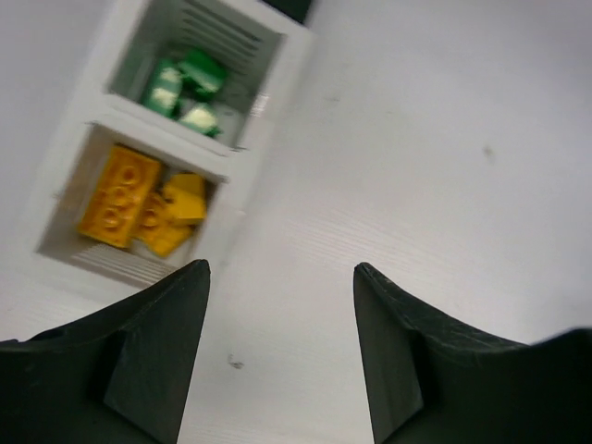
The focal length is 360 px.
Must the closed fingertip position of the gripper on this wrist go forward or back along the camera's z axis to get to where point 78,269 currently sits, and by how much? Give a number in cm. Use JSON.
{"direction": "forward", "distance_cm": 3.7}

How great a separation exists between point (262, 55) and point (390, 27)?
7.85 inches

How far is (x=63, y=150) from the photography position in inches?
7.13

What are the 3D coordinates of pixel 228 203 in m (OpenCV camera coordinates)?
(-0.036, -0.014, 0.206)

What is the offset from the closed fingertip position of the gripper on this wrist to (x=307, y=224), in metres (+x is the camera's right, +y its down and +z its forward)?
(0.020, -0.020, 0.205)

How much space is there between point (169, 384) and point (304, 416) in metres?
0.299

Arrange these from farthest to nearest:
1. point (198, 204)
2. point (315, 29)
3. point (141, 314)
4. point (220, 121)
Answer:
1. point (315, 29)
2. point (220, 121)
3. point (198, 204)
4. point (141, 314)

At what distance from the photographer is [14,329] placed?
0.956 feet

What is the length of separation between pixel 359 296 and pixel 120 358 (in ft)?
0.281

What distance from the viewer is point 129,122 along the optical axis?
0.620 ft

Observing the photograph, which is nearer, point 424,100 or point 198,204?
point 198,204

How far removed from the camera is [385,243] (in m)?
0.377

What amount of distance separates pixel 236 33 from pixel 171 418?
0.702 feet

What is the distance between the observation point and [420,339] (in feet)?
0.240

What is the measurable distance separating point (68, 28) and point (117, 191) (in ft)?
0.515

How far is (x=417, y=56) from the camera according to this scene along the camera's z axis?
37.8 centimetres

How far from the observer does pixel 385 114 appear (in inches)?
14.61

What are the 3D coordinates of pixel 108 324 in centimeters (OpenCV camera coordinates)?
(-4.2, 2.2, 8.3)

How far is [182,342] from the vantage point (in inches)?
4.55

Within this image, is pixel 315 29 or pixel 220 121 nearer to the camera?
pixel 220 121

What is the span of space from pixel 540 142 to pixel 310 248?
0.313 meters

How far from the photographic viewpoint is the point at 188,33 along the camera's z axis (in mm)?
248

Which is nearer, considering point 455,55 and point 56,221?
point 56,221

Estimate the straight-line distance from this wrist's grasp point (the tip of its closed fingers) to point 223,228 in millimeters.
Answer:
67

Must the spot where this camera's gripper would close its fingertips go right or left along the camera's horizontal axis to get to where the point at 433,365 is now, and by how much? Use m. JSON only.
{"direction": "right", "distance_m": 0.031}

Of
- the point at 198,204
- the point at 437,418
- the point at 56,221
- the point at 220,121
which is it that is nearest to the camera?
the point at 437,418

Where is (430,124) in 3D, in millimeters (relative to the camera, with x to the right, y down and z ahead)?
(148, -111, 386)
